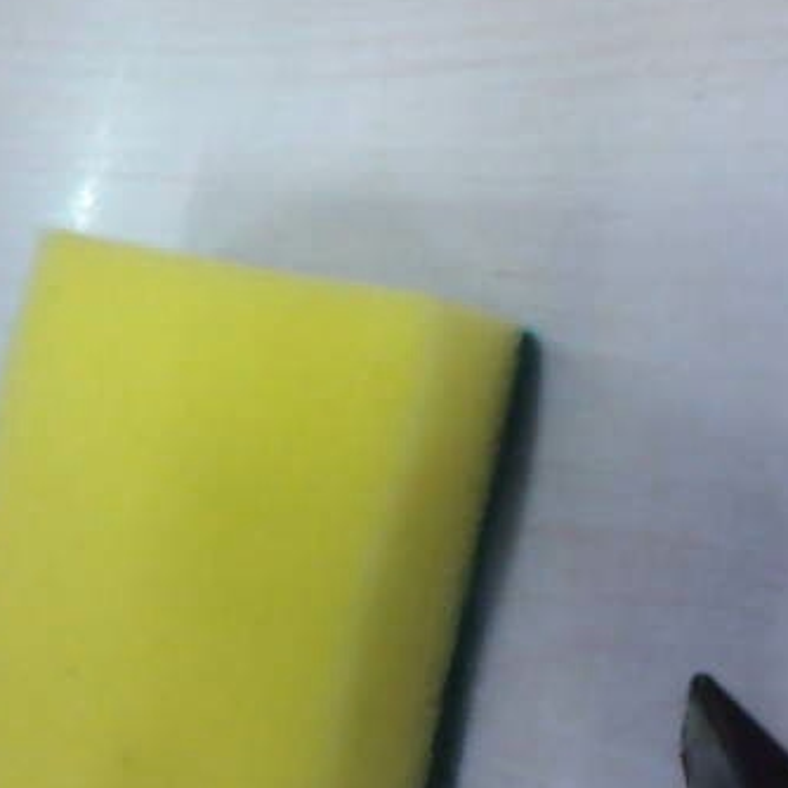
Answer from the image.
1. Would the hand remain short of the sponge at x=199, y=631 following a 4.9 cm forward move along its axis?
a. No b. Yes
a
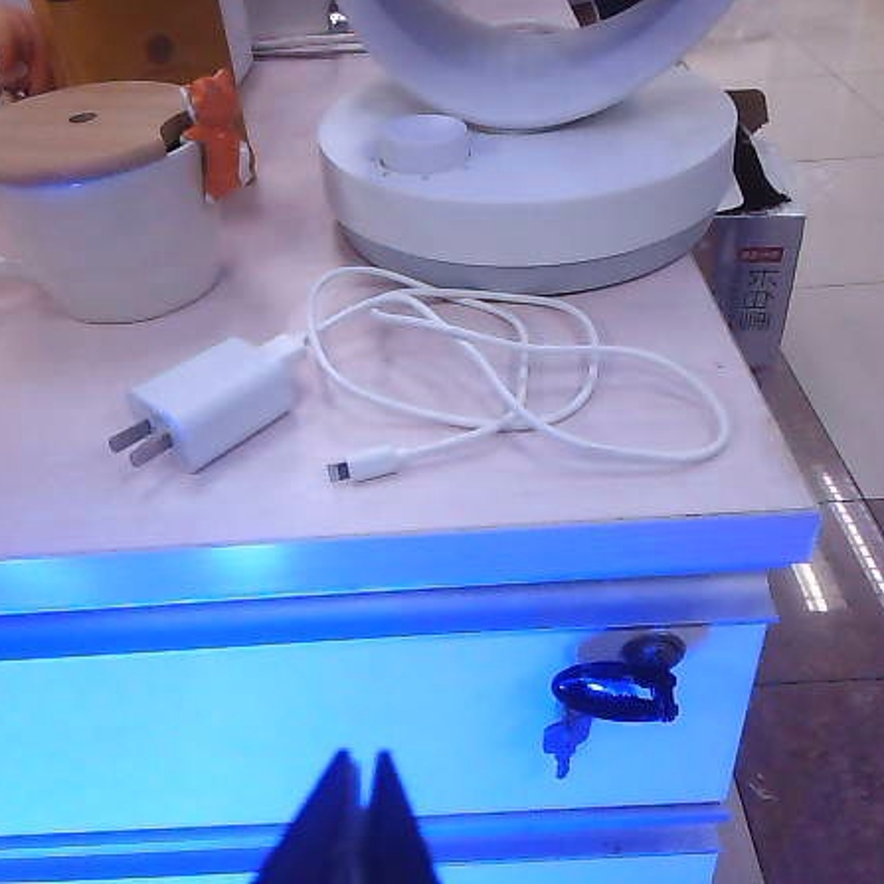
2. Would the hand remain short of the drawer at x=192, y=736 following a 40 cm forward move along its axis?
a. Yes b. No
b
